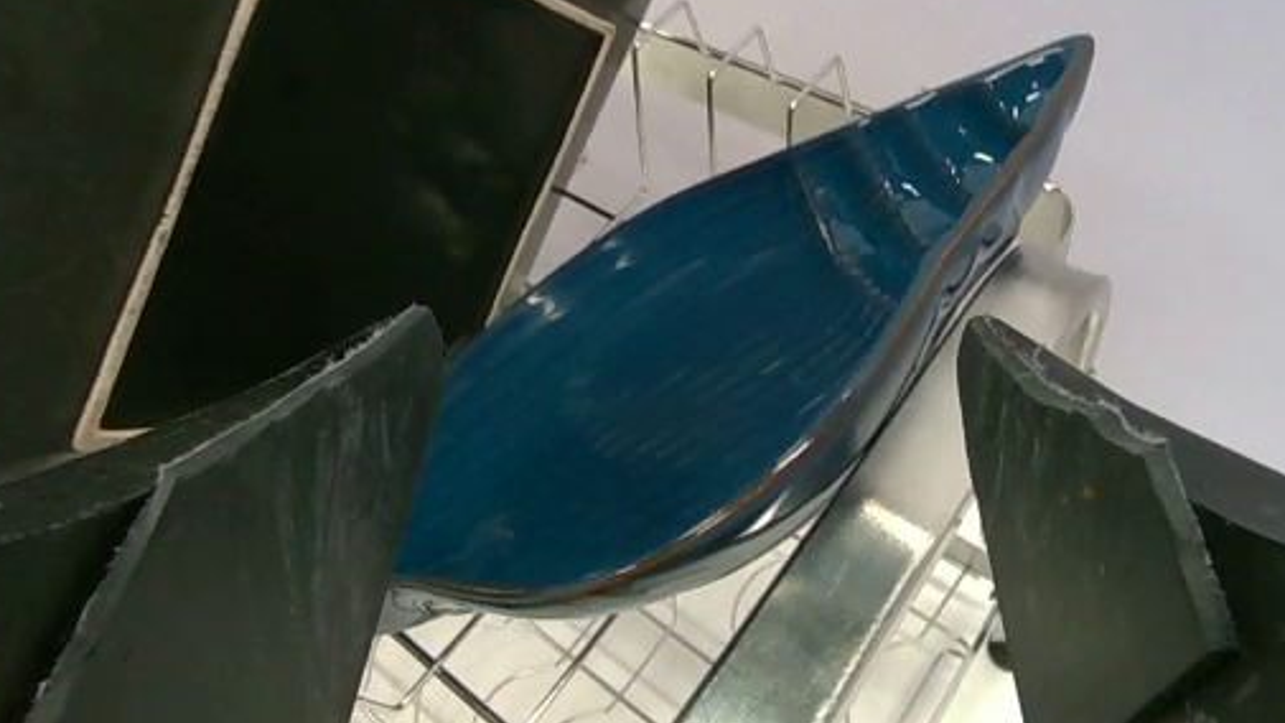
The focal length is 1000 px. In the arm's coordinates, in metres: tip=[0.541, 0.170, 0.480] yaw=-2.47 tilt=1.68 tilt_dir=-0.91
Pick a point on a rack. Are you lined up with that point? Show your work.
Rack: at (779, 691)
Spot straight below the gripper: (720, 472)
Error right in the picture ≈ 0.009 m
Error up in the picture ≈ -0.035 m
Picture right, in the arm's axes = (cos(yaw), sin(yaw)) = (cos(-2.47), sin(-2.47)) = (-0.783, -0.622)
Picture up, in the arm's axes = (-sin(yaw), cos(yaw)) = (0.622, -0.783)
Move = error right × picture right + error up × picture up = 0.009 × (-0.783, -0.622) + (-0.035) × (0.622, -0.783) = (-0.029, 0.022) m
Goal = tip + move = (0.541, 0.170) + (-0.029, 0.022) = (0.512, 0.192) m
Length of the move = √((-0.029)² + 0.022²) = 0.036 m
Lined up (within 0.02 m)? 0.036 ≥ 0.02, so no
